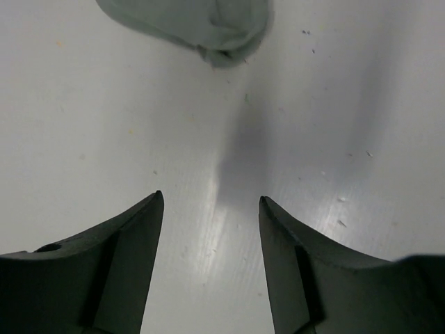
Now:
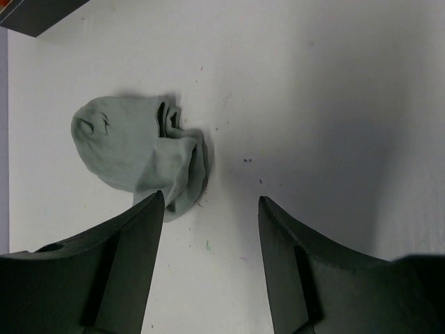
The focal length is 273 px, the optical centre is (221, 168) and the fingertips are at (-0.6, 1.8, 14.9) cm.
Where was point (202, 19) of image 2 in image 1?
out of view
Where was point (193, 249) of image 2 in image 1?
[228, 100]
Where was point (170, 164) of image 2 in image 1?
[236, 12]
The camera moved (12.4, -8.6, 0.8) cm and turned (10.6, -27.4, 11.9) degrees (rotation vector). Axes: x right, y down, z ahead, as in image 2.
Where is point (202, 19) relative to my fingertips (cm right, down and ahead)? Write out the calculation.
In image 1: out of view, so can't triangulate
Depth: about 19.3 cm
Right of the camera: about -1.3 cm
Down from the camera: about -10.7 cm
Offset = (right, down, depth) - fingertips = (-1.3, -10.7, 19.3) - (-0.6, 1.8, 14.9) = (-0.7, -12.5, 4.4) cm
If I closed now, would that point be between the fingertips? no
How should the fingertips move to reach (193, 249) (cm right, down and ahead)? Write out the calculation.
In image 1: (228, 100)
Lens distortion: small
With the camera's turn undone = (228, 100) rotated by (-10.6, 27.4, -11.9) degrees = (357, 133)
Shift in x = 357 - 193 = 164 px
Pixels from centre = 357 - 221 = 136 px
Depth = (focal length * move right - pixels from centre * move ahead) / shift = (273 * 12.4 - 136 * 0.8) / 164 = (3385.2 - 108.8) / 164 = 3276.4 / 164 = 20.0 cm
Right of the camera = (x - centre x) * depth / focal length = (193 - 221) * 20.0 / 273 = -2.1 cm
Down from the camera = (y - centre y) * depth / focal length = (249 - 168) * 20.0 / 273 = 5.9 cm
Offset = (right, down, depth) - fingertips = (-2.1, 5.9, 20.0) - (-0.6, 1.8, 14.9) = (-1.5, 4.1, 5.1) cm
If I closed now, would that point be between the fingertips? no
